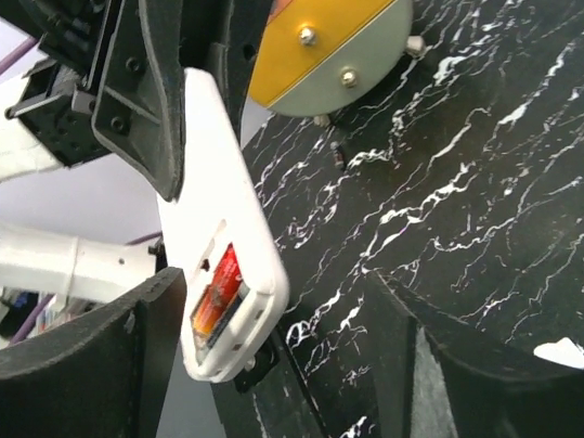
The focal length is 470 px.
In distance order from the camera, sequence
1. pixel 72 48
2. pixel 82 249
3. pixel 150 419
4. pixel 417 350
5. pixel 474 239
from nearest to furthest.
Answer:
pixel 417 350 < pixel 150 419 < pixel 72 48 < pixel 474 239 < pixel 82 249

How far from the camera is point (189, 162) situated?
184mm

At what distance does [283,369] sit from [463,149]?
0.311 m

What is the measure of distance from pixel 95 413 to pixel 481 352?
0.068m

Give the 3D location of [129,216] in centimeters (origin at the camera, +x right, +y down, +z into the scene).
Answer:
(-29.2, -0.5, 84.5)

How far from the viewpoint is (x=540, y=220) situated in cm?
39.6

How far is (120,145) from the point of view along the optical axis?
223 mm

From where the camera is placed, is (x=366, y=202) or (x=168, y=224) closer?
(x=168, y=224)

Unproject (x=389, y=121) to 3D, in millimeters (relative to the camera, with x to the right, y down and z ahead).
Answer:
(121, -120, 581)

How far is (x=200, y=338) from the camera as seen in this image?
0.157m

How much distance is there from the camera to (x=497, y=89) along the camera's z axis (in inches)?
19.10

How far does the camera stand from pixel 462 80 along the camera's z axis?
523 mm

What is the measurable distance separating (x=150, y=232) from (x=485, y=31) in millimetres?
642

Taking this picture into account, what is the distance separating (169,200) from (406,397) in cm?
12.5

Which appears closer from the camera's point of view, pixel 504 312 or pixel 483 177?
pixel 504 312

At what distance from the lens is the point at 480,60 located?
20.35 inches

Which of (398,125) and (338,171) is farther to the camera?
(338,171)

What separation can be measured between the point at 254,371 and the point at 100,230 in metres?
0.438

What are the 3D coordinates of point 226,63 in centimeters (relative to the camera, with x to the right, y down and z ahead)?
(-3.1, -7.3, 22.3)

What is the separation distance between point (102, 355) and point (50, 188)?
0.771 m

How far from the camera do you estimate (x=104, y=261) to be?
499 mm

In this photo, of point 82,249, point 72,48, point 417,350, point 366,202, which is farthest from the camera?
point 366,202

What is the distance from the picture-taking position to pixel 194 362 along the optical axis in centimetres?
15.8
